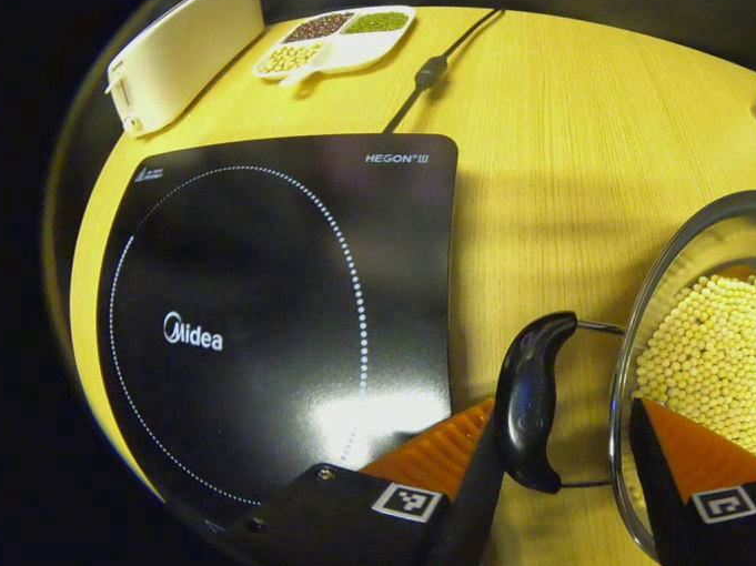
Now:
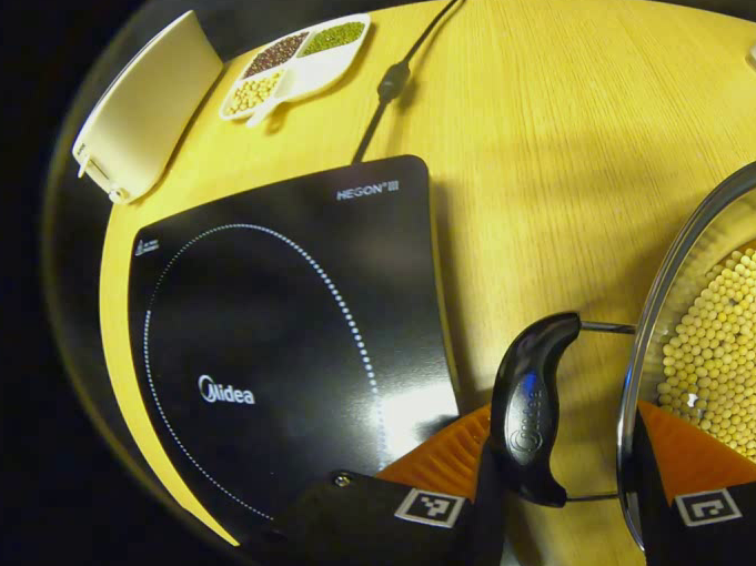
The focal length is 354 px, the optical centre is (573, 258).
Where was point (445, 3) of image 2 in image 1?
[486, 12]
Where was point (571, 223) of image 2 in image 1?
[574, 237]
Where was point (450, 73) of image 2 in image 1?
[480, 76]
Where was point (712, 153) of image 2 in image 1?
[709, 190]
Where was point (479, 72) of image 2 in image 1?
[508, 82]
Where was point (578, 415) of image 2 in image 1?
[561, 413]
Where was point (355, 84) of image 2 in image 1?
[390, 70]
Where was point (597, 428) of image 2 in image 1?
[573, 431]
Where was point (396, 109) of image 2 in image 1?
[427, 99]
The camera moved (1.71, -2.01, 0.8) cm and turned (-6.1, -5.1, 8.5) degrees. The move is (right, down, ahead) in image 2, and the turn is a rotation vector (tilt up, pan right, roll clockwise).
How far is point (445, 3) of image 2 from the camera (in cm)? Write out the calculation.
In image 1: (486, 12)
Lens distortion: too large to triangulate
Estimated depth ≈ 27.8 cm
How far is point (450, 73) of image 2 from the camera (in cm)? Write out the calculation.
In image 1: (480, 76)
Lens distortion: too large to triangulate
Estimated depth ≈ 24.1 cm
